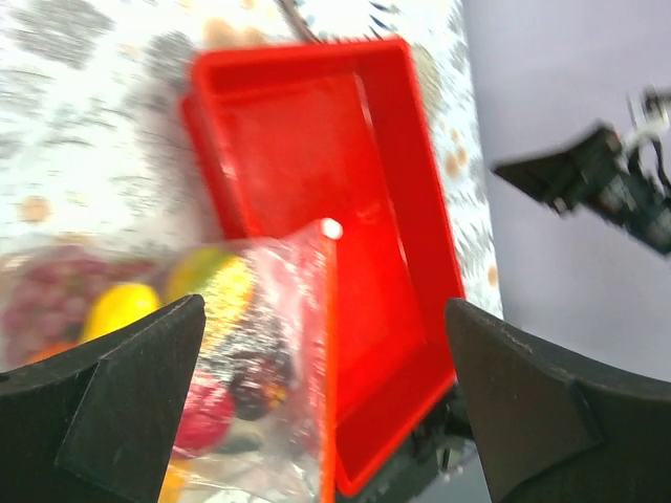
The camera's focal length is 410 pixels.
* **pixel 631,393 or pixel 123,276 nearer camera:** pixel 631,393
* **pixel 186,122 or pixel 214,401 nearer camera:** pixel 214,401
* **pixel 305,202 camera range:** 47.5 cm
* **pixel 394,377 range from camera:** 56.2 cm
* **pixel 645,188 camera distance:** 42.7 cm
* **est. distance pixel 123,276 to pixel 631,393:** 29.2 cm
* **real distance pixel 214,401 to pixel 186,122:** 24.7 cm
